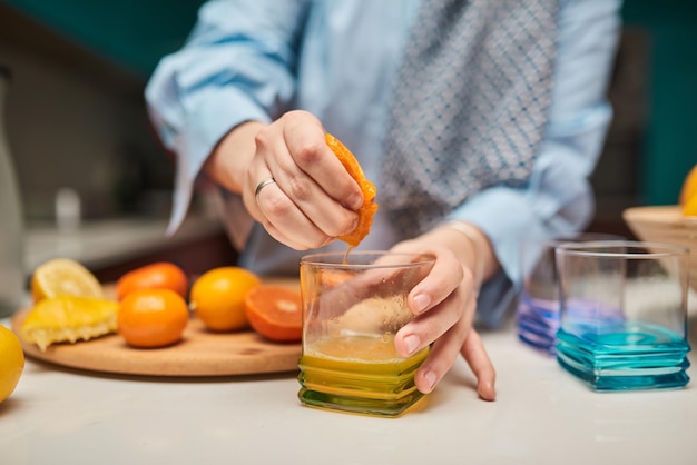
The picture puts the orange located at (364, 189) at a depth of sixty-one centimetres.
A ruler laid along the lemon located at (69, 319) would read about seven centimetres.
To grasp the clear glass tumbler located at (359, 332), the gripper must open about seven centimetres.
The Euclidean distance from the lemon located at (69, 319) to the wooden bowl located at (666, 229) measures forty-two centimetres.
